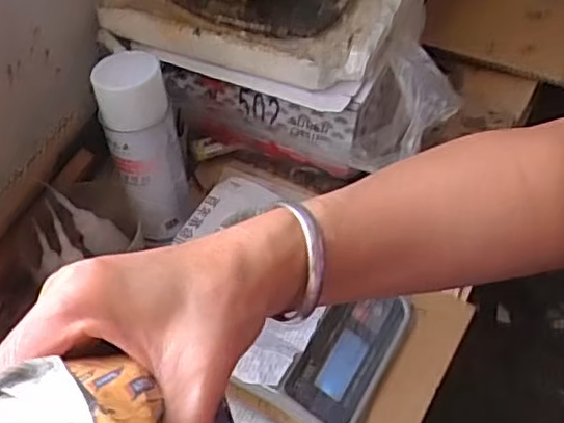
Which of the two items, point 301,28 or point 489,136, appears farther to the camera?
point 301,28

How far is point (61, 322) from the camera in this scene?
0.822 ft

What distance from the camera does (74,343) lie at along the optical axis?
0.820 feet

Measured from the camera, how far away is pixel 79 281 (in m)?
0.26

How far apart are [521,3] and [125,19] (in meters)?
0.62

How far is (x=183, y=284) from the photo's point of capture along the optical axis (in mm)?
273

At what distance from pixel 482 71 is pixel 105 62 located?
0.53 metres

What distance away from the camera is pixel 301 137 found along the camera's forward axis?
29.03 inches

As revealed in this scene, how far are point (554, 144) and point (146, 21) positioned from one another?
0.45m

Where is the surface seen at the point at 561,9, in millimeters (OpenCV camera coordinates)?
(397, -289, 1038)

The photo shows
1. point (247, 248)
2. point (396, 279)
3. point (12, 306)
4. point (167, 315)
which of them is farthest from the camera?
point (12, 306)

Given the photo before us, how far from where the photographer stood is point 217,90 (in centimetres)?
73.9

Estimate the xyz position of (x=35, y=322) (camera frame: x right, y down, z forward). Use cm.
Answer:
(-9.2, 4.2, 24.9)

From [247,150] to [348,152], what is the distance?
0.393 feet

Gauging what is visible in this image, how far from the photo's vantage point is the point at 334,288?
1.113 feet

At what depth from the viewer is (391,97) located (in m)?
0.79

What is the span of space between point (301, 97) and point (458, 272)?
13.63 inches

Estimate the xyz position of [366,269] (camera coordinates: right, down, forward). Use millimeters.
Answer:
(40, 28, 339)

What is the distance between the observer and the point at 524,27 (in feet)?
3.32

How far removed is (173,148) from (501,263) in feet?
1.21

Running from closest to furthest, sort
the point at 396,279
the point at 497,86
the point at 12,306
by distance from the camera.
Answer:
the point at 396,279 → the point at 12,306 → the point at 497,86

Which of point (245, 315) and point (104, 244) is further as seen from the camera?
point (104, 244)

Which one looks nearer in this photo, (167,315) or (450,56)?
(167,315)
